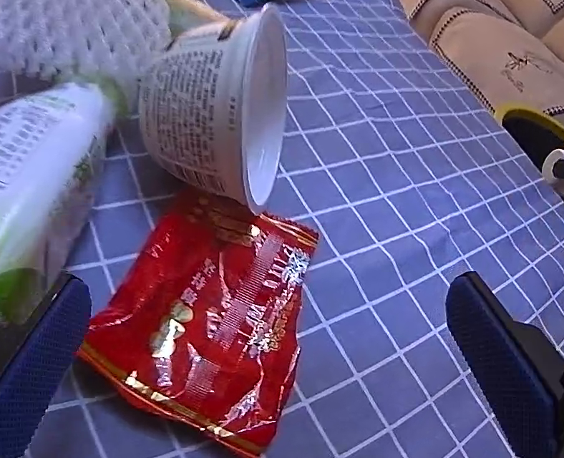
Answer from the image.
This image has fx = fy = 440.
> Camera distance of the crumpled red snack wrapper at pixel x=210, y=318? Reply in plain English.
16.7 centimetres, roughly.
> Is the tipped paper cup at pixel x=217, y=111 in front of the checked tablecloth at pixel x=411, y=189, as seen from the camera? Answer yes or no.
Yes.
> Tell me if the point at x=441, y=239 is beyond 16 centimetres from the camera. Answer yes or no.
Yes.
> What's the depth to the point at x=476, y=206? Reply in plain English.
It's about 27.6 centimetres away.
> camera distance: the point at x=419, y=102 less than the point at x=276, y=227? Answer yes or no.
No.
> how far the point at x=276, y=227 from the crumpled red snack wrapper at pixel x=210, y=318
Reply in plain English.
Around 5.7 centimetres, point to point.
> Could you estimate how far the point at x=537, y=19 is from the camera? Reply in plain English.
That's 159.9 centimetres.
